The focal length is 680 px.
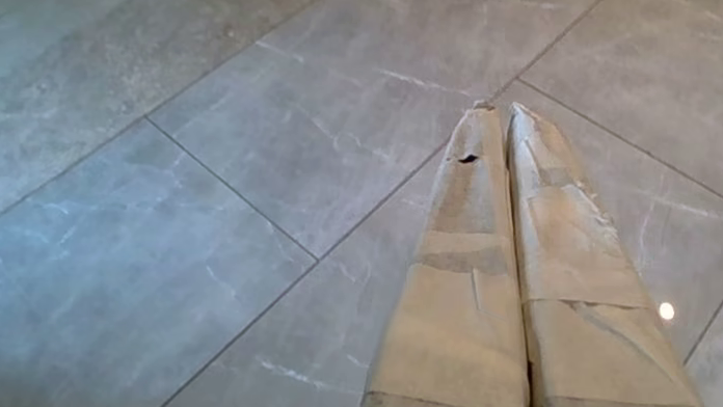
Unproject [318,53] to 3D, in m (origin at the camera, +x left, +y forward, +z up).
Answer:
(0.069, 1.089, 0.243)

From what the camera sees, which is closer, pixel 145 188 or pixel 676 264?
pixel 676 264

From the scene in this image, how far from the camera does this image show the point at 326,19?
1134 mm

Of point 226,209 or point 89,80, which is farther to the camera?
point 89,80

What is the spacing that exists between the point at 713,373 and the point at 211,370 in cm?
57.1

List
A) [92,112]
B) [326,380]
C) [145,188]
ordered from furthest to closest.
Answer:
[92,112] > [145,188] > [326,380]

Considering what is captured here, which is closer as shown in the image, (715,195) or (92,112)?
(715,195)

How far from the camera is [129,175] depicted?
3.196 feet

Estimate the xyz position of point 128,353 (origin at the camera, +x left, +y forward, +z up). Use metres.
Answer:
(0.266, 0.824, -0.172)

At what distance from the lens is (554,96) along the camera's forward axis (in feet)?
3.258

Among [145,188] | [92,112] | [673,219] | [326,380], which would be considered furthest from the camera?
[92,112]

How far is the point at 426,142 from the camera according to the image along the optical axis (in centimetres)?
96.2

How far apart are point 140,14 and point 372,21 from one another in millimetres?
399

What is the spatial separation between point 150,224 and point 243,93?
0.825 feet

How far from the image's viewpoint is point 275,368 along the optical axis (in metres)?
0.794

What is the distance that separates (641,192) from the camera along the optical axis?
0.882 meters

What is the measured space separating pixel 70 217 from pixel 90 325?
6.72 inches

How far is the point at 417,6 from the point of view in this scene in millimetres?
1133

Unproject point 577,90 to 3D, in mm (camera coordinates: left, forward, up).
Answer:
(-329, 994, 172)

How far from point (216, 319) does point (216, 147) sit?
268mm

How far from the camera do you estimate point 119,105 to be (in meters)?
1.057

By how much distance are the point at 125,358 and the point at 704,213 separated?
74.4 cm

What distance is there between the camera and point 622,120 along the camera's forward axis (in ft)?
3.124
